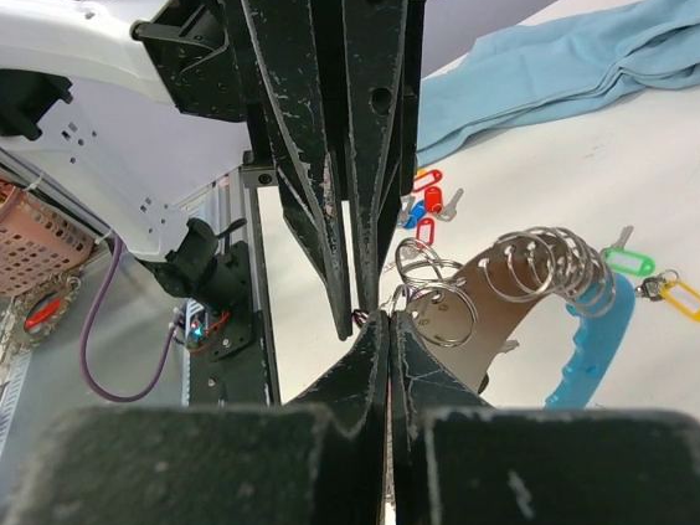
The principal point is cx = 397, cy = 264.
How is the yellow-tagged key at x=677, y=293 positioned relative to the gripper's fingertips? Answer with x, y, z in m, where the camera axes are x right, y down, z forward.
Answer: (0.255, 0.009, 0.285)
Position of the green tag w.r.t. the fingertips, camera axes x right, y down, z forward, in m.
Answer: (0.227, -0.019, 0.323)
